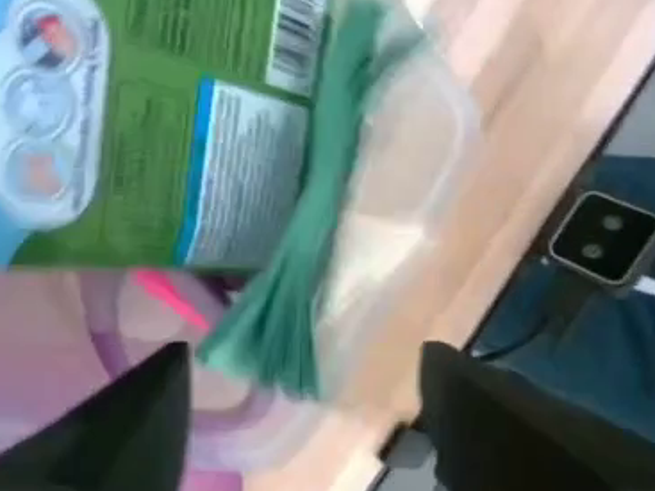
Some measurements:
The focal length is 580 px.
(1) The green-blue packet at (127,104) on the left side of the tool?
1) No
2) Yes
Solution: 2
